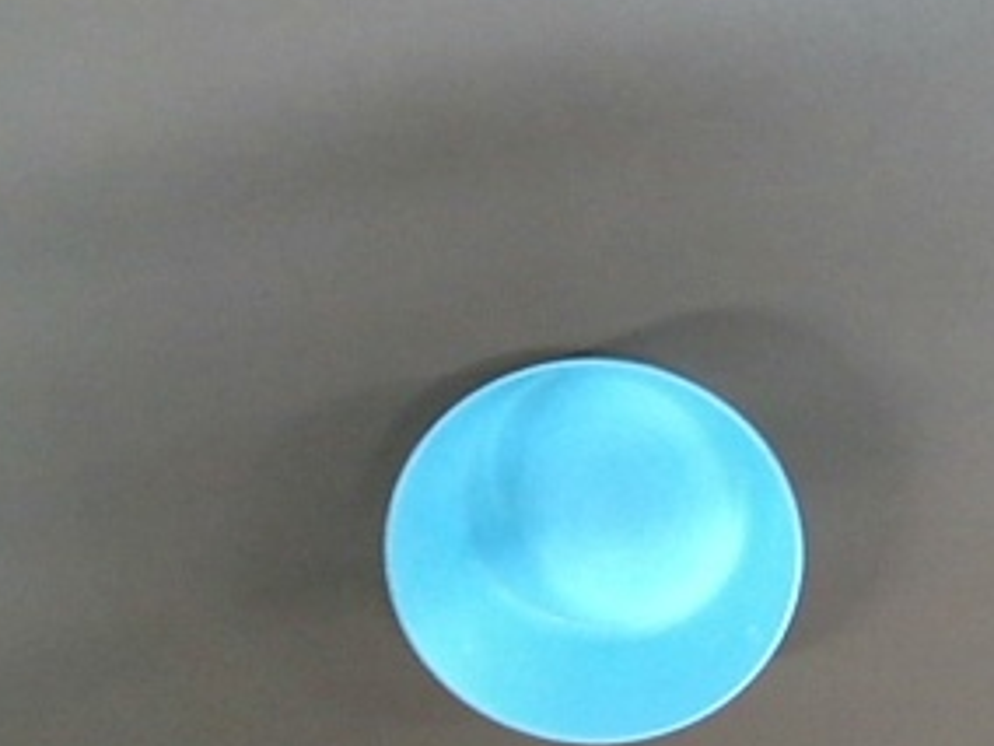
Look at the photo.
Is the breadth of the light blue bowl smaller than 0.07 m? No
How far into the scene is the light blue bowl, counting from the camera, in m? Just the number. 0.429
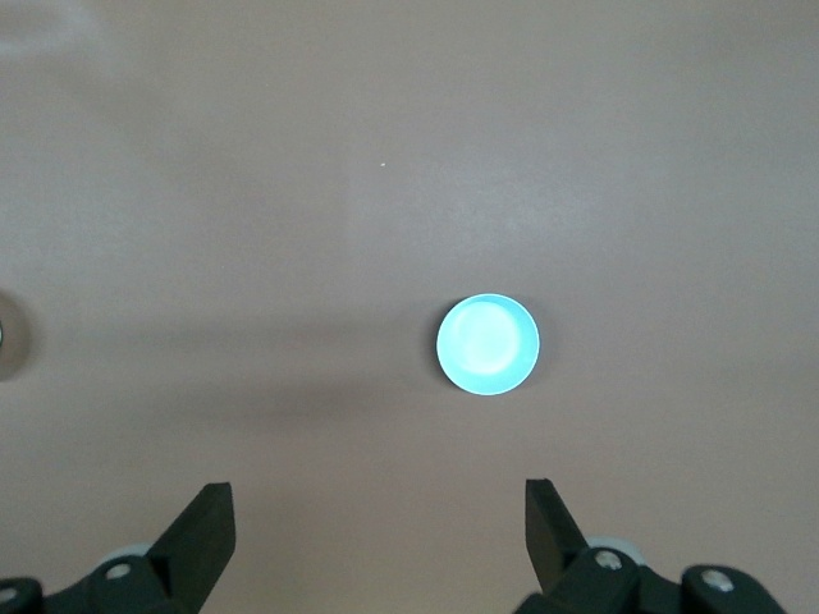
Is the breadth of the blue bowl smaller than 0.26 m? Yes
How far into the scene is the blue bowl, counting from the camera, in m? Just the number. 0.612
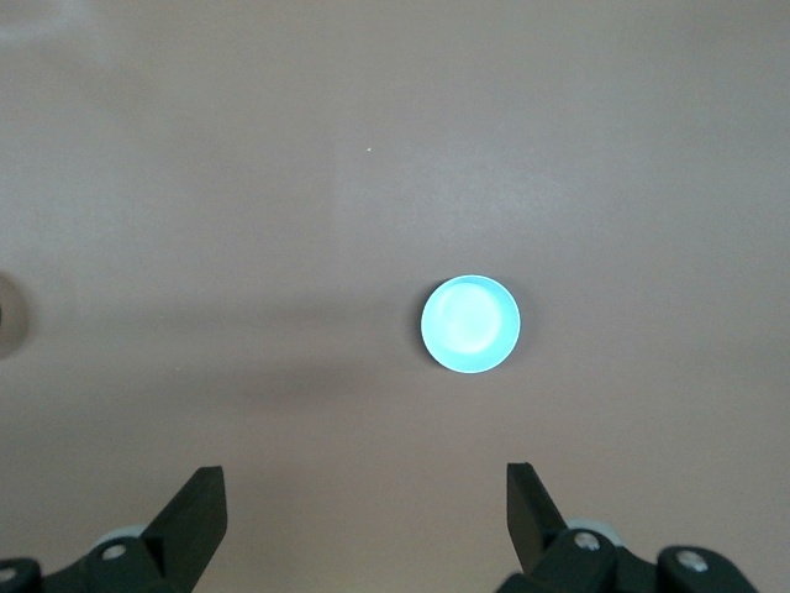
How far into the scene is the blue bowl, counting from the camera, in m? Just the number. 0.611
